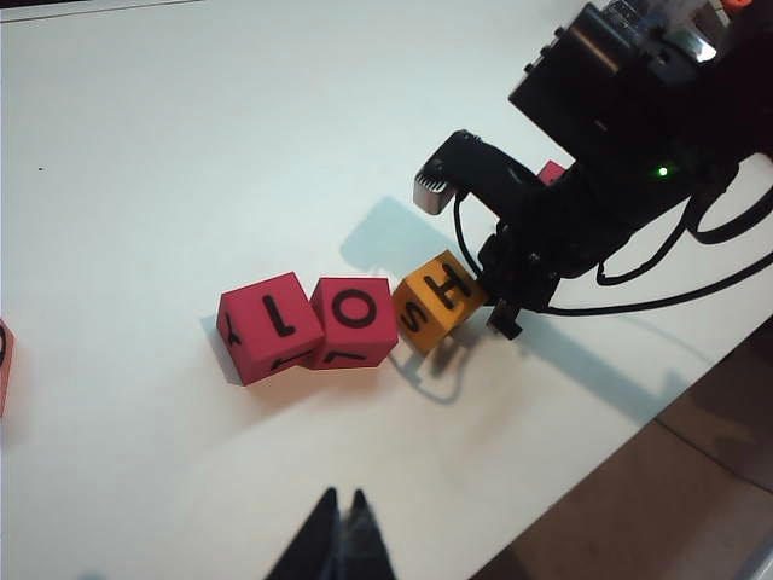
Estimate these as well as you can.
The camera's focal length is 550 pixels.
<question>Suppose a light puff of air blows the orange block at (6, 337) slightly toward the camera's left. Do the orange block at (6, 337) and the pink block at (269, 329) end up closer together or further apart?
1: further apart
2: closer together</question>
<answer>1: further apart</answer>
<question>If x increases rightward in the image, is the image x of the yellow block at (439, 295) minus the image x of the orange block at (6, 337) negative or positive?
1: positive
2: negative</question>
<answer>1: positive</answer>
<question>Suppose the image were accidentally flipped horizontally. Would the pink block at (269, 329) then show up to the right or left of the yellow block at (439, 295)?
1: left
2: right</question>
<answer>2: right</answer>
